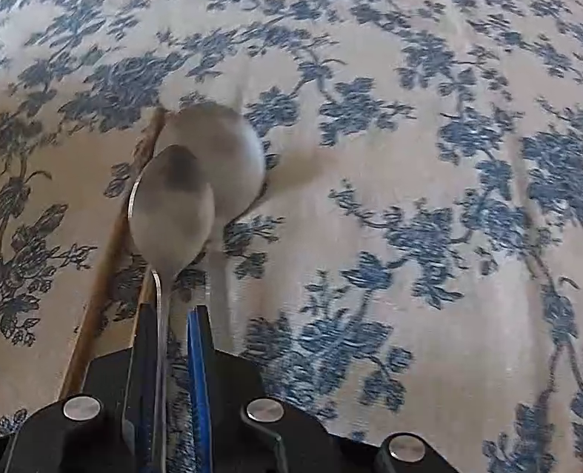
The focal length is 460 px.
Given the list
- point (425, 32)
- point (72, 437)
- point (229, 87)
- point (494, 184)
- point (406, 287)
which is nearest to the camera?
point (72, 437)

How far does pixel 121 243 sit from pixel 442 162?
0.463ft

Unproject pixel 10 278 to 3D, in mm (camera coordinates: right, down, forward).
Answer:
(-103, 17, 146)

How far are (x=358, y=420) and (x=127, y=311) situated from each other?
8.4cm

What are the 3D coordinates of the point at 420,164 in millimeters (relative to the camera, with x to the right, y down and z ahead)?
(58, -30, 195)

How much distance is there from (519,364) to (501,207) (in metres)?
0.07

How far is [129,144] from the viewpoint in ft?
0.62

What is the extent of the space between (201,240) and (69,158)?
85 millimetres

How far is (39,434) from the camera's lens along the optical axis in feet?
0.21

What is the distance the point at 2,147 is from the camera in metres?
0.18

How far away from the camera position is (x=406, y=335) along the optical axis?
14.9cm

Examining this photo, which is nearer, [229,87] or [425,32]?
[229,87]

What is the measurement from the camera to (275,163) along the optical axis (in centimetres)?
18.8

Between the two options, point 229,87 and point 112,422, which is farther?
point 229,87

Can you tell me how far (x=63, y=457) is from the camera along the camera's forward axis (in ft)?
0.20

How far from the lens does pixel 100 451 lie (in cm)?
6.9

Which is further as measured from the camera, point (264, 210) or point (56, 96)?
point (56, 96)

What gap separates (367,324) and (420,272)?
3.0cm

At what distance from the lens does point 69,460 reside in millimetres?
62

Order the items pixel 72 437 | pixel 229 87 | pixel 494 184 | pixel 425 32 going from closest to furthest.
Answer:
pixel 72 437 → pixel 494 184 → pixel 229 87 → pixel 425 32

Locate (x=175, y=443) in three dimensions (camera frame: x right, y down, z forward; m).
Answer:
(-0.031, 0.062, 0.123)

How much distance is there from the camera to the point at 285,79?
0.22 meters

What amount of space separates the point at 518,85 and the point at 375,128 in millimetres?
114
